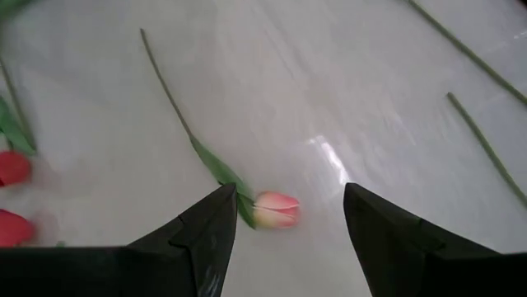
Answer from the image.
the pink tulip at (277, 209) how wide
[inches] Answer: around 1.7 in
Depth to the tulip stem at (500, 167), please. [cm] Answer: around 26.8 cm
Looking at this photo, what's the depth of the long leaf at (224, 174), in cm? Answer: around 28.7 cm
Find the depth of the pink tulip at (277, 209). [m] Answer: around 0.251 m
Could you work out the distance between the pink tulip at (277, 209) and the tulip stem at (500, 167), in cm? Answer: around 23.1 cm
